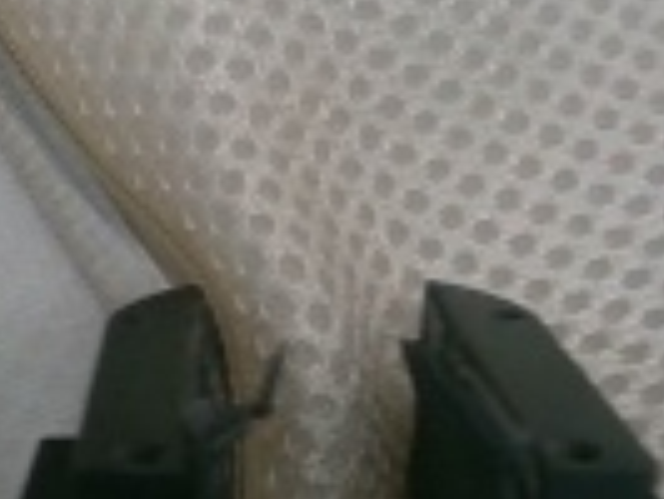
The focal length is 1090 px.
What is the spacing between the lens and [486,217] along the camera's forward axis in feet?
0.33

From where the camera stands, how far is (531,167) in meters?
0.10

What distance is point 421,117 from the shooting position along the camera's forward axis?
0.10 metres

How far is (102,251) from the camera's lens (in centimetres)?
9.6

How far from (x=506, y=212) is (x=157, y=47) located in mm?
35

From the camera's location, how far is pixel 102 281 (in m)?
0.10

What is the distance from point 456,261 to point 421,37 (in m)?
0.02

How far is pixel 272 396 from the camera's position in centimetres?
9.1

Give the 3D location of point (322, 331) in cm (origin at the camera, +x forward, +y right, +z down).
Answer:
(9.3, -0.1, 0.7)

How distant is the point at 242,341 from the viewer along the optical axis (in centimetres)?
9.3

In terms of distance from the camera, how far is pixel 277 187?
0.311ft

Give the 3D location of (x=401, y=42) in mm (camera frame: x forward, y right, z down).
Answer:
(104, 6, -19)

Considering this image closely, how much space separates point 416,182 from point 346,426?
24 mm

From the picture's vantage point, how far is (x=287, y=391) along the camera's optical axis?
0.09 meters

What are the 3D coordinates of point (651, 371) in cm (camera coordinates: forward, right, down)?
(9.7, 2.7, 1.1)
